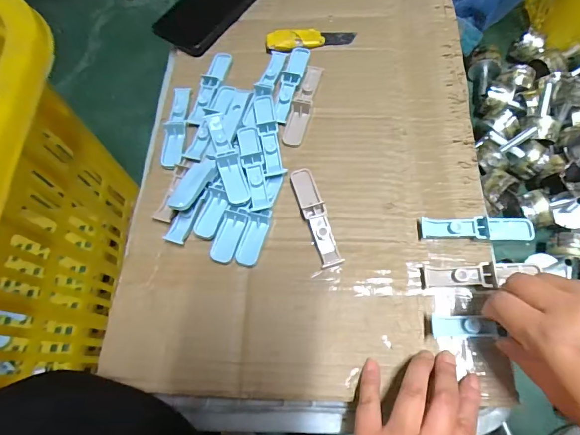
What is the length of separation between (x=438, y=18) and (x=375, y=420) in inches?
17.14

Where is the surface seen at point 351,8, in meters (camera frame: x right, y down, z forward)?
(0.077, -0.259, 0.452)

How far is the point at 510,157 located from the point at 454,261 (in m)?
0.43

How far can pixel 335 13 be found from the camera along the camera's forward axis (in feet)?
1.49

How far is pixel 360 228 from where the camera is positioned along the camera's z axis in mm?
337

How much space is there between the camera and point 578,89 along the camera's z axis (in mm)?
602

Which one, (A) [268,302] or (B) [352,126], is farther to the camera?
(B) [352,126]

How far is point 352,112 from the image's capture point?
391 millimetres

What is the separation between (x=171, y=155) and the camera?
0.39m

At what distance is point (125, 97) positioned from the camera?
82.8 centimetres

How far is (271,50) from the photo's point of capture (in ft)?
1.39

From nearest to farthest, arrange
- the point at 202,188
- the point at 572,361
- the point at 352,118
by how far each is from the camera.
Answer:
the point at 572,361 → the point at 202,188 → the point at 352,118

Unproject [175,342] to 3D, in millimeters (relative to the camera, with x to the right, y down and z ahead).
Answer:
(-96, 106, 320)

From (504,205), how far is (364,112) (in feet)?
1.29

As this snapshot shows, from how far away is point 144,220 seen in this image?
1.190ft

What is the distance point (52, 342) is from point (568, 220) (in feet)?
2.38

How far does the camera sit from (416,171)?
1.179 feet

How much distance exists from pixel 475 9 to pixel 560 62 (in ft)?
0.95

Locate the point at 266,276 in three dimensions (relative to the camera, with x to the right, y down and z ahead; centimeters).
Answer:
(-2.0, 5.3, 33.0)

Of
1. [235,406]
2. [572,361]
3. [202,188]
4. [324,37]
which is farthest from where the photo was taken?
[324,37]

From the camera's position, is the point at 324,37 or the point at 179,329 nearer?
the point at 179,329

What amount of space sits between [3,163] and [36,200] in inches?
2.72

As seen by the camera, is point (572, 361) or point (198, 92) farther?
point (198, 92)
